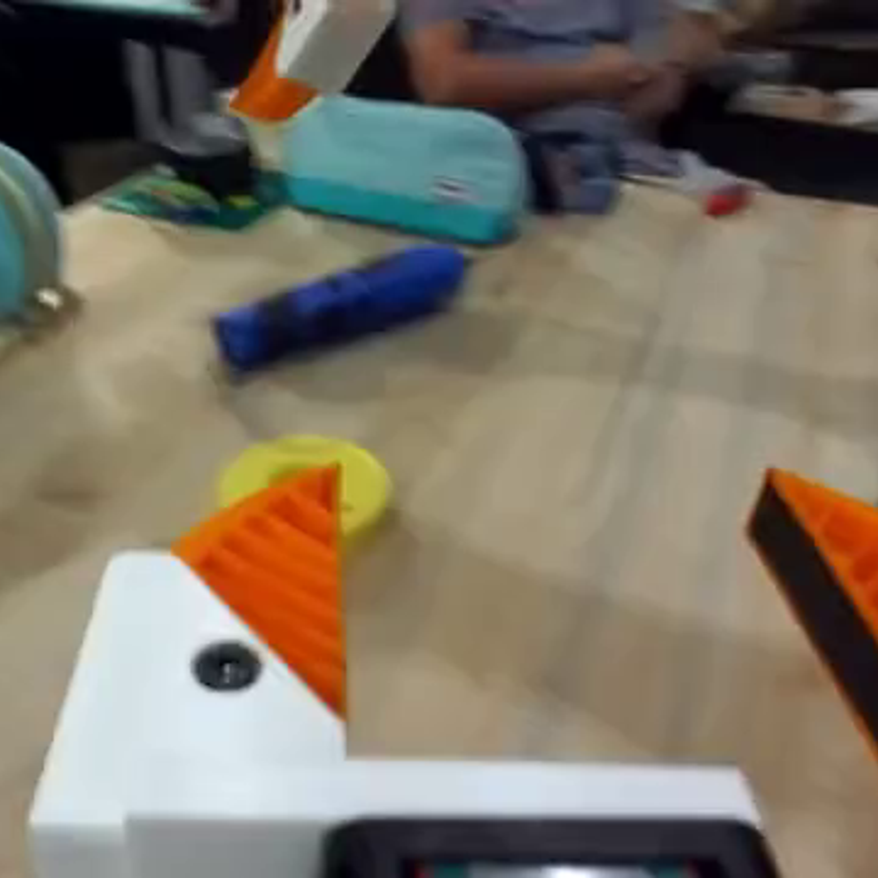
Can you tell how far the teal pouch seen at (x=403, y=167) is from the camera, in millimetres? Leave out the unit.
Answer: 782
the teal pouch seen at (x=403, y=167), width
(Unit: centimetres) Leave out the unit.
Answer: 10.3
